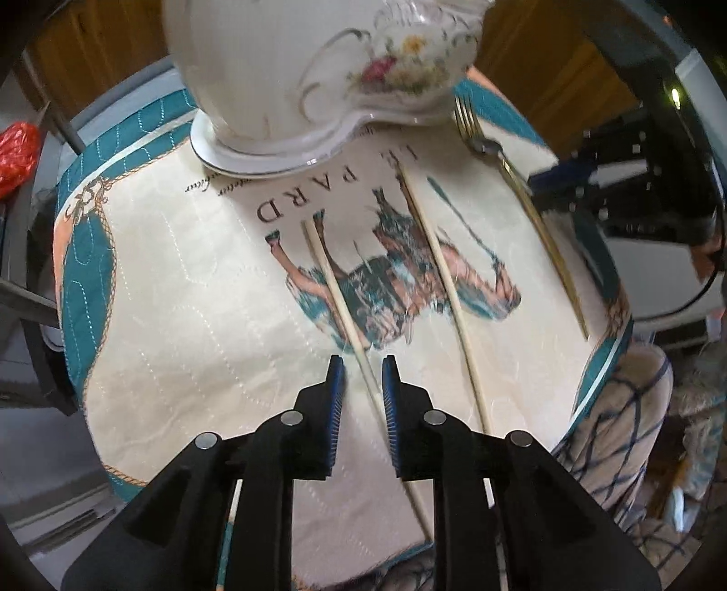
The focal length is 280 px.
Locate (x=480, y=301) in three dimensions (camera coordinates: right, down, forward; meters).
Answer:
(0.068, 0.002, 0.149)

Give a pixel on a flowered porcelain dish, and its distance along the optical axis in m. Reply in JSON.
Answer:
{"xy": [318, 68], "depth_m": 0.077}

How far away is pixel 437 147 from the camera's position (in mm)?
175

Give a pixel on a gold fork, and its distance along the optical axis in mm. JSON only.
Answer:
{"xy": [523, 191], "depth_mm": 177}

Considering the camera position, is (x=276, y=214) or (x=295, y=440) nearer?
(x=295, y=440)

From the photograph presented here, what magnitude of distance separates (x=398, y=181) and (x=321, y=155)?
0.052 meters

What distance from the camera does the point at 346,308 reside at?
134 mm

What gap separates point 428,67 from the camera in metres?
0.106

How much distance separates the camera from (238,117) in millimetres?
96

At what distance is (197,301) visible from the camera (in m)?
0.122

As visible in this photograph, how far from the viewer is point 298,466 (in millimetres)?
67

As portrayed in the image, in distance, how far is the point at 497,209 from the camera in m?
0.170

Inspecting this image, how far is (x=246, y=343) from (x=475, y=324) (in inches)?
4.68

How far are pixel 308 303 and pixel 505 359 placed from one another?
0.113 metres

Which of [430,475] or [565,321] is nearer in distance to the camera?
[430,475]

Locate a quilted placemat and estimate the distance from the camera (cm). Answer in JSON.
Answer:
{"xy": [191, 291], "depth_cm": 12.2}

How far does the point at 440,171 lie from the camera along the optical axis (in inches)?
6.65

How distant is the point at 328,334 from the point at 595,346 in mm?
203

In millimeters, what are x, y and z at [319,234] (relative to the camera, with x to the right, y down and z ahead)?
(-21, -33, 141)
